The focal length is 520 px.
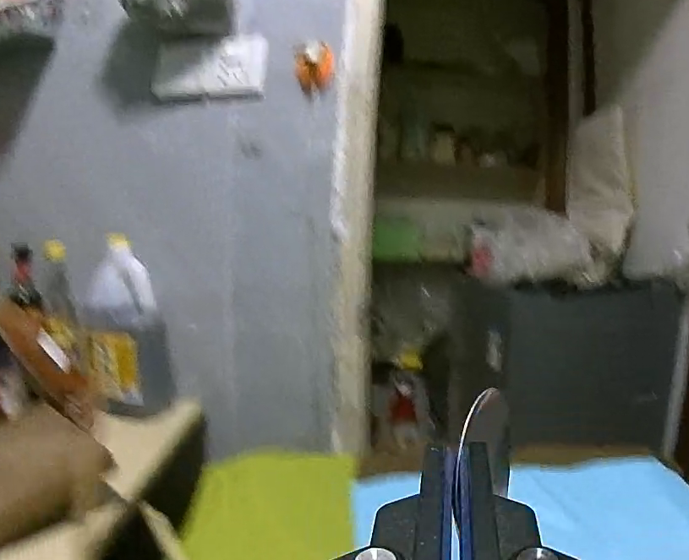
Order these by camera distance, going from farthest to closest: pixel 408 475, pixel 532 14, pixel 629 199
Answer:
pixel 532 14 → pixel 629 199 → pixel 408 475

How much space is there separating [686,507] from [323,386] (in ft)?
1.76

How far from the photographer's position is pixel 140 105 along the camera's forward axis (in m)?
0.74

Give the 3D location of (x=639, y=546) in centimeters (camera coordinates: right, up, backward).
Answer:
(23.7, -22.2, -33.8)

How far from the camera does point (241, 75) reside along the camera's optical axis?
72.5 cm

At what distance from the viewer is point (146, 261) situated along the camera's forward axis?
75.9 cm

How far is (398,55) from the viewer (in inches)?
77.62

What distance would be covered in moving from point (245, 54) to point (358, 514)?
2.097 feet

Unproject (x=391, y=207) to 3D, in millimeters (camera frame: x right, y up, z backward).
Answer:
(183, 289, -2051)

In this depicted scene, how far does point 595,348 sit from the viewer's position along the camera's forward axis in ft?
3.70

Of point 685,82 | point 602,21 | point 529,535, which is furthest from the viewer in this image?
point 602,21

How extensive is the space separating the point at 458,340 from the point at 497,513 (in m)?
1.48

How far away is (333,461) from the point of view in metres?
0.54

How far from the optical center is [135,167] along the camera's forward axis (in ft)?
2.45

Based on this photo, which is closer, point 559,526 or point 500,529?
point 500,529

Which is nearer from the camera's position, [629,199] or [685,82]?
[685,82]

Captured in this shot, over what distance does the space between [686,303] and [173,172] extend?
1.20 meters

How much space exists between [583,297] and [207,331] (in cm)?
84.2

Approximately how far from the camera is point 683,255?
3.614ft

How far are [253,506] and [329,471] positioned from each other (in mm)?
102

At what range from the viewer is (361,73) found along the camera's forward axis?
737 millimetres

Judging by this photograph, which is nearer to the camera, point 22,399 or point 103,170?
point 22,399

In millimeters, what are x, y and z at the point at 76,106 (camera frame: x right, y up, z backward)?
(-450, 286, -738)
